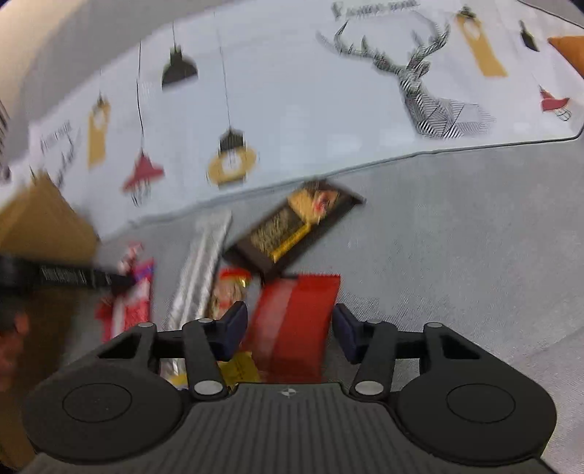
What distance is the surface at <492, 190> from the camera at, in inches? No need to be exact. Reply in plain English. 7in or so.
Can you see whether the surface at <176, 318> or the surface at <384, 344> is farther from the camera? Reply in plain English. The surface at <176, 318> is the more distant one.
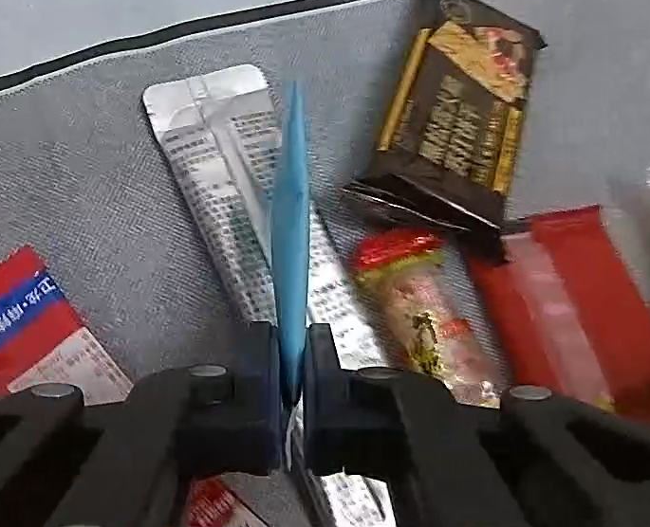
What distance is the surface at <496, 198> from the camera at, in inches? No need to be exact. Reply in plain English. 8in or so.
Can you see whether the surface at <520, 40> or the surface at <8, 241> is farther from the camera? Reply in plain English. The surface at <520, 40> is the more distant one.
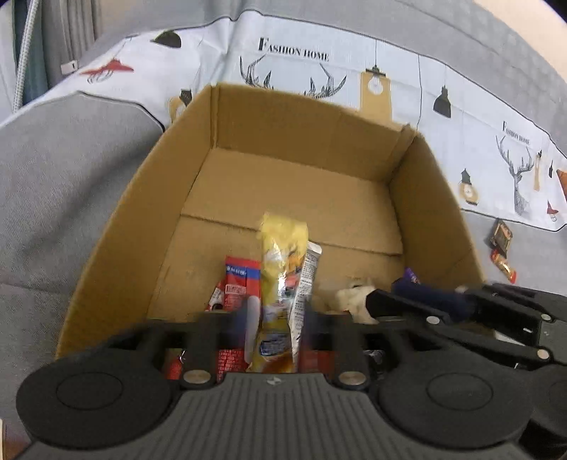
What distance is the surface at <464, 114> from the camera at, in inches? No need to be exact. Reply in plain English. 17in or so.
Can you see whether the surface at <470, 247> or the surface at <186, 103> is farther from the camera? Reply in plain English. The surface at <186, 103> is the more distant one.
